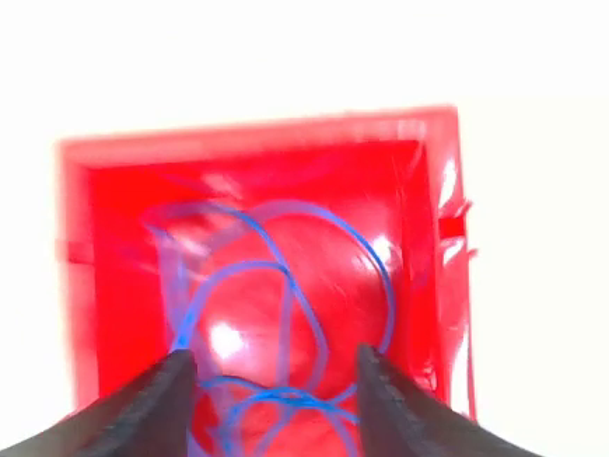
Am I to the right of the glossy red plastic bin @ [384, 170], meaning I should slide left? No
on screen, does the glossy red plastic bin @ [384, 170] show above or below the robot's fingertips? Above
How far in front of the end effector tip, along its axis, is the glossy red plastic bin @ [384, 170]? 71 mm
